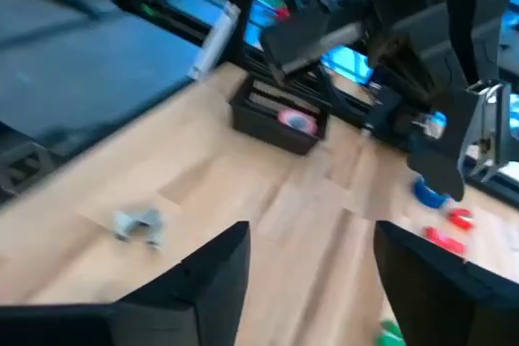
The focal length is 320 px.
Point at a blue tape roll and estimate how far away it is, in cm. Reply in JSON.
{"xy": [431, 203], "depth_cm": 53.2}
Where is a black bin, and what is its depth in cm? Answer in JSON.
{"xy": [259, 99], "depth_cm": 57.2}
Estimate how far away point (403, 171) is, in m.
0.581
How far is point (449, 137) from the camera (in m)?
0.151
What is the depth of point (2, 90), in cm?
154.9
